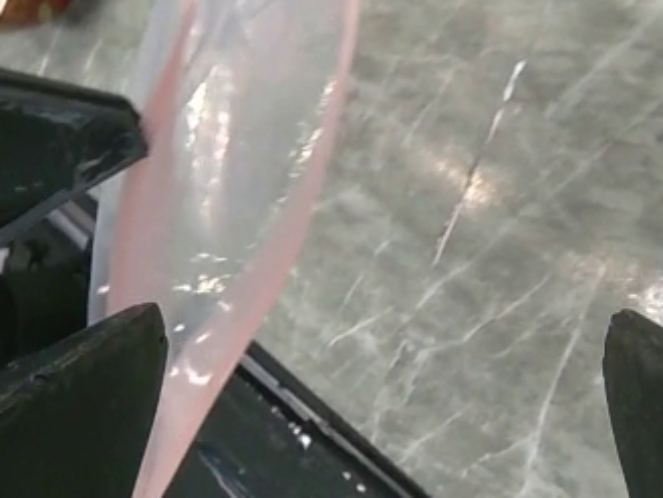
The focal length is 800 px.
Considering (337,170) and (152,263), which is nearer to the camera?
(152,263)

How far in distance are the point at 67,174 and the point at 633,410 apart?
141 mm

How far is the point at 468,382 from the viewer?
382mm

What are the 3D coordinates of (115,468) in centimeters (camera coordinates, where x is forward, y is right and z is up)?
(13.1, -3.4, -3.5)

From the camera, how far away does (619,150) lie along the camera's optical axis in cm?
32.3

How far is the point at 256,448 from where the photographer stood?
0.481m

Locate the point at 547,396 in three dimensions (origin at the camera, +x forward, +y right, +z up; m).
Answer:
(0.355, 0.098, -0.067)

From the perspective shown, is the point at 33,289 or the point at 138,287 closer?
the point at 138,287

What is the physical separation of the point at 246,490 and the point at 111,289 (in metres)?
0.308

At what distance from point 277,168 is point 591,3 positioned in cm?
19.7

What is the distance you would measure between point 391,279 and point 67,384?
0.991 ft

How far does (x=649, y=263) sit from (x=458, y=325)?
10.1 centimetres

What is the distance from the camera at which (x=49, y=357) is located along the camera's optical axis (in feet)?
0.392

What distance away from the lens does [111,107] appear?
195mm

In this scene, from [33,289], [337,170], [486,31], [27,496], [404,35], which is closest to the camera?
[27,496]

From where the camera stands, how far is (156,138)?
7.87 inches

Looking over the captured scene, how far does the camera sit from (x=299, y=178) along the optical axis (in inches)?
7.79

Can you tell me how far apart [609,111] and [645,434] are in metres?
0.234

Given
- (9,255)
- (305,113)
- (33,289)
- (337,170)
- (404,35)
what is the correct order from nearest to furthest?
(305,113), (404,35), (337,170), (33,289), (9,255)

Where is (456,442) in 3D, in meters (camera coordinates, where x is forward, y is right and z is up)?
(0.390, 0.062, -0.095)

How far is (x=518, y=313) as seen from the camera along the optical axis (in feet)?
1.184

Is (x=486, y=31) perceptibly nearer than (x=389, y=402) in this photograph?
Yes

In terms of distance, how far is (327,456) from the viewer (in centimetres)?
44.6
